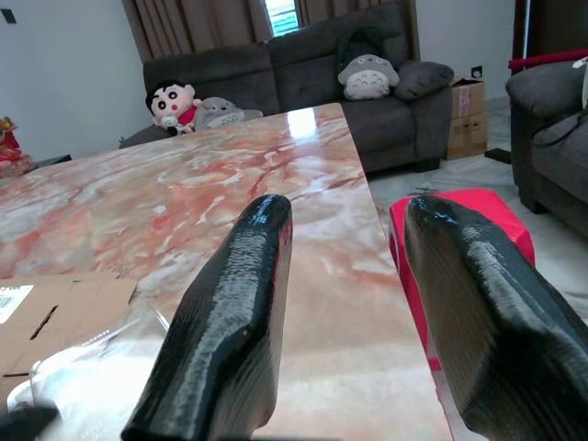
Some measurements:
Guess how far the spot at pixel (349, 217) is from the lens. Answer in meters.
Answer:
0.385 m
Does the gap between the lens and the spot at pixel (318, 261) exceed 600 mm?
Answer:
Nope
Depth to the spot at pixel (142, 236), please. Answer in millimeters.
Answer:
451 mm
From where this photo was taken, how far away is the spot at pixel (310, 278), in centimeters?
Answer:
30.9 cm
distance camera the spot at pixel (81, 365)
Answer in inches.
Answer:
10.7 in
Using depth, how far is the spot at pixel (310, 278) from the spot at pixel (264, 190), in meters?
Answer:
0.214 m
